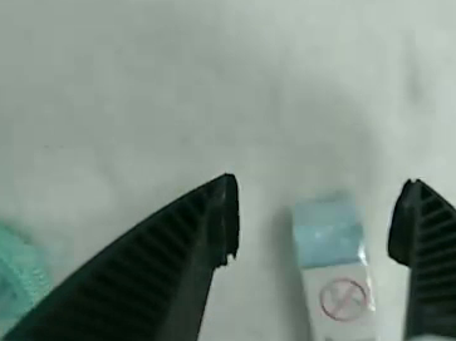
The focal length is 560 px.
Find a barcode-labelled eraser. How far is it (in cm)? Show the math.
Position in the image: (333, 305)
Opposite edges: (307, 309), (372, 299)
Span in the image = √((372 − 307)² + (309 − 299)²) = 66 px
Physical span ≈ 1.9 cm
Distance from the camera = focal length × physical span ÷ span in the image = 560 × 1.9 ÷ 66 = 16.1 cm
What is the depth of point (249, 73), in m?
0.152
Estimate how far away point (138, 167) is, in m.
0.159
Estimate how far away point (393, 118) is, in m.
0.159
